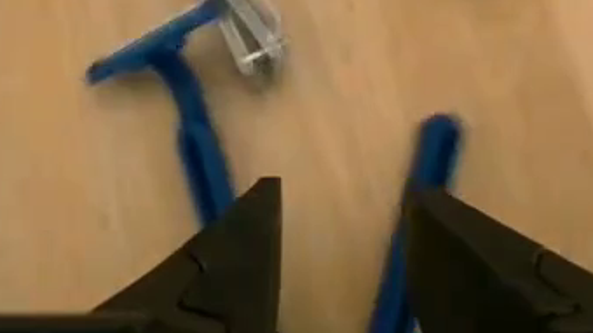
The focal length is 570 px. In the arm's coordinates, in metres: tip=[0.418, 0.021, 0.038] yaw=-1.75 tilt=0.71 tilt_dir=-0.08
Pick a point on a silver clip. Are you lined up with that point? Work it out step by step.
Silver clip: pixel (252, 23)
Spot straight below the gripper: (338, 225)
Offset right in the image ≈ -0.022 m
Offset up in the image ≈ 0.055 m
Image right, in the arm's axes = (cos(yaw), sin(yaw)) = (cos(-1.75), sin(-1.75)) = (-0.178, -0.984)
Image up, in the arm's axes = (-sin(yaw), cos(yaw)) = (0.984, -0.178)
Move = offset right · image right + offset up · image up = -0.022 · (-0.178, -0.984) + 0.055 · (0.984, -0.178) = (0.058, 0.012) m
New position = tip + move = (0.418, 0.021) + (0.058, 0.012) = (0.476, 0.033) m
Distance to move = √(0.058² + 0.012²) = 0.059 m
Lined up (within 0.02 m)? 0.059 ≥ 0.02, so no
